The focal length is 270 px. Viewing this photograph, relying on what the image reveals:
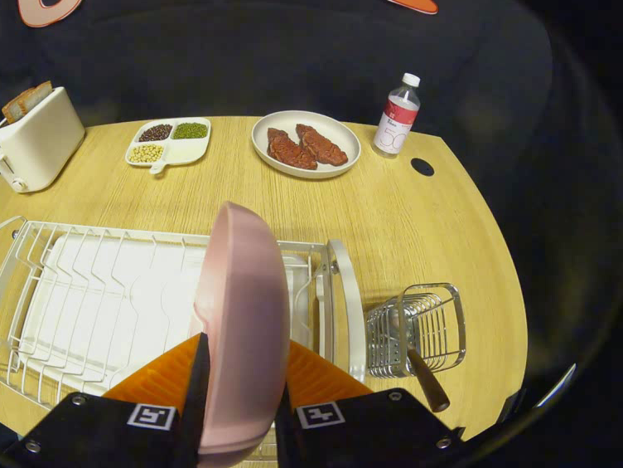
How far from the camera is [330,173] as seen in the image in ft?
1.319

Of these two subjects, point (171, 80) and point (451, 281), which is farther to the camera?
point (171, 80)

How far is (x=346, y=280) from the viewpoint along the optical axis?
0.657 feet

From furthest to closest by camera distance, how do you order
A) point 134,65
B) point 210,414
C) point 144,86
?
point 144,86, point 134,65, point 210,414

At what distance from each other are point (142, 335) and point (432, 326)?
1.097 ft

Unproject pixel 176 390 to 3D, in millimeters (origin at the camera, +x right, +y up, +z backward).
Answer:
(-44, -68, -76)

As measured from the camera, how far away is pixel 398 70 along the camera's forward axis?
1.604 feet

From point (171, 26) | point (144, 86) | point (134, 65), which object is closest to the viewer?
point (171, 26)

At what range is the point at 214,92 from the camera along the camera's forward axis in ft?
1.685

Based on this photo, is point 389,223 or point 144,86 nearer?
point 389,223

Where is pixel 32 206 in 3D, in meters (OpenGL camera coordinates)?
(-0.482, 0.055, -0.287)

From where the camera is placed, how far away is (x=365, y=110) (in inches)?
23.04

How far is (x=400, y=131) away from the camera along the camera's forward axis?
434 mm

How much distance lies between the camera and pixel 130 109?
1.671ft

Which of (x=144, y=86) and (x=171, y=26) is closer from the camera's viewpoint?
(x=171, y=26)

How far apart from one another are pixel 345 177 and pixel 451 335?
1.046 ft

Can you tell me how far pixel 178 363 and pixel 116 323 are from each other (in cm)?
21.5

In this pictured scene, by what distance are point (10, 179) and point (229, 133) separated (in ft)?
1.453

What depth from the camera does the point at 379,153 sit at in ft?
1.597

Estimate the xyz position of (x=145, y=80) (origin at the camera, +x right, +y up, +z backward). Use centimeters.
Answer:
(-35.6, 42.1, -44.8)

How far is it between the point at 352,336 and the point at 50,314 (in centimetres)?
34.7

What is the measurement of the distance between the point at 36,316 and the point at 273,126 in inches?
21.16

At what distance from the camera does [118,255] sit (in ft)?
0.889
